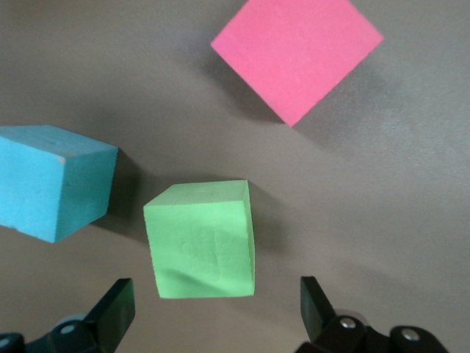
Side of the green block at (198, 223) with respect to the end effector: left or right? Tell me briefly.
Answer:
Left, as far as I can tell.
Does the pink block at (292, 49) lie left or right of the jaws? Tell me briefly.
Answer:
Right!
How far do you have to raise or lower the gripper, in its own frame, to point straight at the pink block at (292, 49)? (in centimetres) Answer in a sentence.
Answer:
Jog 12.4 cm up.
